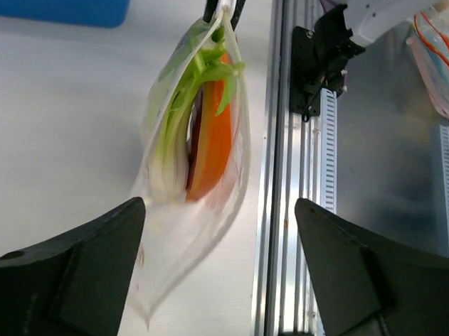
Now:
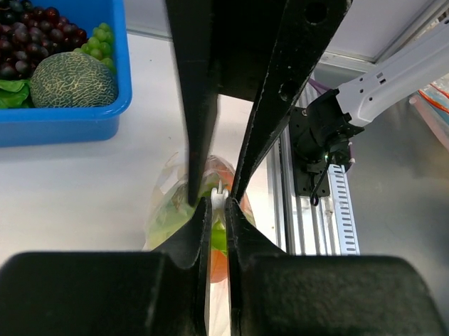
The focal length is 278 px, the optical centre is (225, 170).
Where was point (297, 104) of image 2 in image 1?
[302, 24]
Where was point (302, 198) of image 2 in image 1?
[294, 115]
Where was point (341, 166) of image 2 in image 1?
[334, 92]
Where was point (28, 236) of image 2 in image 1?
[36, 110]
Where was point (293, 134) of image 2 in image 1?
[295, 54]
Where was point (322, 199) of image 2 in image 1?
[312, 118]
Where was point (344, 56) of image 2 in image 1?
out of view
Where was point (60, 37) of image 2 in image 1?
out of view
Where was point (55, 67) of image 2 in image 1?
out of view
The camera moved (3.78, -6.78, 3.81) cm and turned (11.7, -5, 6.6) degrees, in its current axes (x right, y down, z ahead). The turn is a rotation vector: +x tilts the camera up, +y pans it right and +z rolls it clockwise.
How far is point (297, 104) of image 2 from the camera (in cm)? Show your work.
Same point in image 1: (302, 24)
Lens distortion: small
With the camera's turn undone = (302, 24) rotated by (-11.7, 5, -6.6) degrees = (308, 79)
Parallax in y = 79 − 104 = -25 px
Pixels from centre = 79 − 170 = -91 px
Depth = (focal length × move down − pixels from centre × move ahead) ÷ parallax = (278 × (-6.78) − (-91) × 3.81) ÷ (-25) = (-1884.84 − (-346.71)) ÷ (-25) = -1538.13 ÷ (-25) = 61.5 cm
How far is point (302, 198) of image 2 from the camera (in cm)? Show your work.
Same point in image 1: (294, 115)
Lens distortion: small
With the camera's turn undone = (294, 115) rotated by (-11.7, 5, -6.6) degrees = (315, 163)
Parallax in y = 163 − 198 = -35 px
Pixels from centre = 163 − 170 = -7 px
Depth = (focal length × move down − pixels from centre × move ahead) ÷ parallax = (278 × (-6.78) − (-7) × 3.81) ÷ (-35) = (-1884.84 − (-26.67)) ÷ (-35) = -1858.17 ÷ (-35) = 53.1 cm
